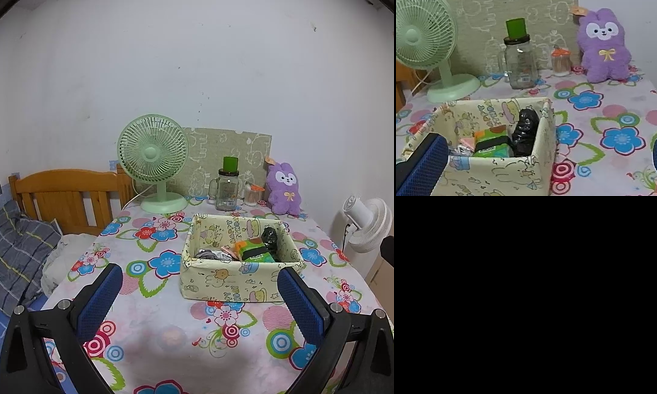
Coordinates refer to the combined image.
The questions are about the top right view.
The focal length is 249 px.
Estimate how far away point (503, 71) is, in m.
0.81
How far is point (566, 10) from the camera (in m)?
0.74
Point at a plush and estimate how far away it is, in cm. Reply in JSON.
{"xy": [604, 47], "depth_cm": 64.6}
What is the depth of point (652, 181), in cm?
30.7
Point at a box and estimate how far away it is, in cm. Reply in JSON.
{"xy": [496, 176], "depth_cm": 27.2}
